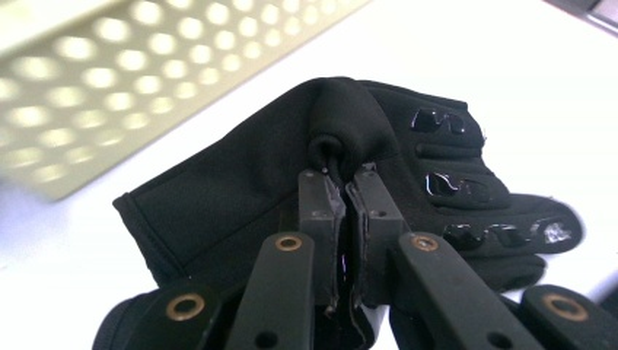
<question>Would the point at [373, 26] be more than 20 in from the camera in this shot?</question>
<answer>Nope.</answer>
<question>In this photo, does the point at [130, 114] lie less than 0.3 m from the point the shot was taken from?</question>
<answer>Yep.</answer>
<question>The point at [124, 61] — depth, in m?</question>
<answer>Looks like 0.138 m.</answer>
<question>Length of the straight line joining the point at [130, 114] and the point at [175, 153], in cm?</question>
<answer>3.1 cm or so.</answer>
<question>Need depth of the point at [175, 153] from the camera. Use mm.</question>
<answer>Looks like 179 mm.</answer>
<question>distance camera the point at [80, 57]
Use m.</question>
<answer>It's 0.124 m away.</answer>
